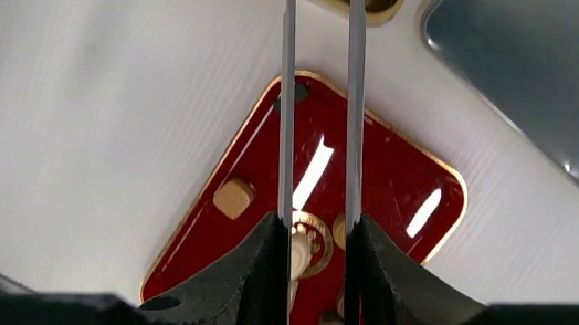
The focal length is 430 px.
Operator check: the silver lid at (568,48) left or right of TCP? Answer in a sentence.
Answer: In the photo, the silver lid at (568,48) is found to the right of the gripper.
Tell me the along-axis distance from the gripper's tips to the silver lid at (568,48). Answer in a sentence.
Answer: In the gripper's forward direction, the gap from the tips to the silver lid at (568,48) measures 17.1cm.
